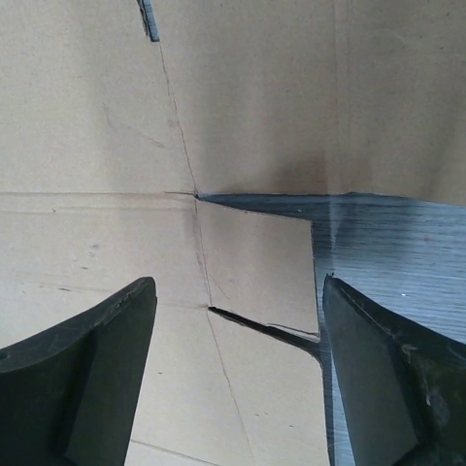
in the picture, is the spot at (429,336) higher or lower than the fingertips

Lower.

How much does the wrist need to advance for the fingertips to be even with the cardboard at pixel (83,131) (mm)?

Roughly 61 millimeters.

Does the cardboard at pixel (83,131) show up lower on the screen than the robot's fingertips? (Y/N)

N.

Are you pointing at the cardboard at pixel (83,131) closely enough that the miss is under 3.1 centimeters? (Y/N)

N.

